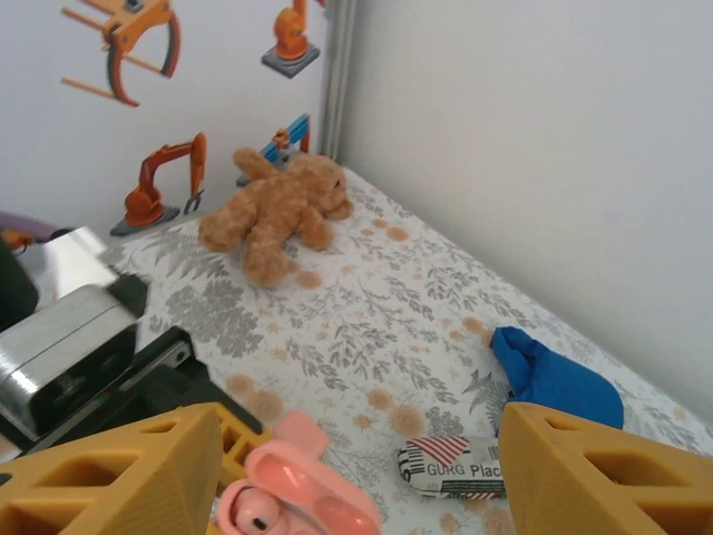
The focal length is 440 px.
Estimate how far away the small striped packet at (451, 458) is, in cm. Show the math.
Actual size ≈ 6.4 cm
Opposite edges: (451, 436), (451, 497)
Size in the image = 497 − 436 = 61 px
Distance = focal length × actual size / size in the image = 440 × 6.4 / 61 = 46.2 cm
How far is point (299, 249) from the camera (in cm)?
73.3
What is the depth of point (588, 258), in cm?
66.1
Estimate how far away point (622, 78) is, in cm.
54.0
